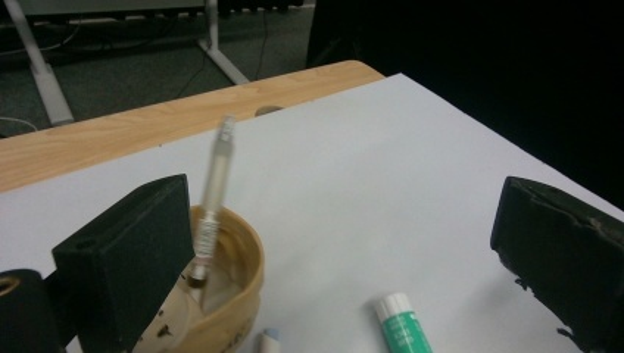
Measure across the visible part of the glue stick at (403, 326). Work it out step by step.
Real size ≈ 2.3 cm
Edge pixels: (385, 334), (416, 321)
Apparent size = √((416 − 385)² + (334 − 321)²) = 34 px
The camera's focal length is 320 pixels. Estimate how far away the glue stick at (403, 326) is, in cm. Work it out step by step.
Distance from the camera = focal length × real size ÷ apparent size = 320 × 2.3 ÷ 34 = 21.6 cm
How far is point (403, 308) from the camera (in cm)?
21.8
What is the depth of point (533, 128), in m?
0.698
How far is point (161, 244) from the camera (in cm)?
7.3
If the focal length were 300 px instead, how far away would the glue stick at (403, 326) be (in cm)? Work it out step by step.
Distance from the camera = focal length × real size ÷ apparent size = 300 × 2.3 ÷ 34 = 20.3 cm
